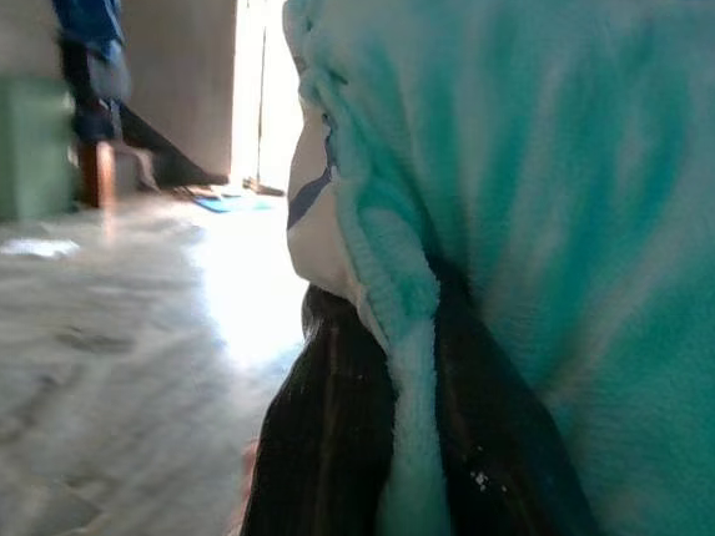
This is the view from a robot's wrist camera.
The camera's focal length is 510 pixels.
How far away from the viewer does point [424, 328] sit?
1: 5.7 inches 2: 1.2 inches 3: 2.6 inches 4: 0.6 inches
3
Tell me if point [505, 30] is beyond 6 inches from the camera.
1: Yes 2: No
2
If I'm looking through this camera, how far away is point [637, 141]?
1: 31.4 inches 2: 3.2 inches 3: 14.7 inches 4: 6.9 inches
2
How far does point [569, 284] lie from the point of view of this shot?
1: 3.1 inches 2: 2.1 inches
1
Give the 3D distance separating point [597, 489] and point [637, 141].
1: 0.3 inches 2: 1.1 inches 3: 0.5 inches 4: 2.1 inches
4
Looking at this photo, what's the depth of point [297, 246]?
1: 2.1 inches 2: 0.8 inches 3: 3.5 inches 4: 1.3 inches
3
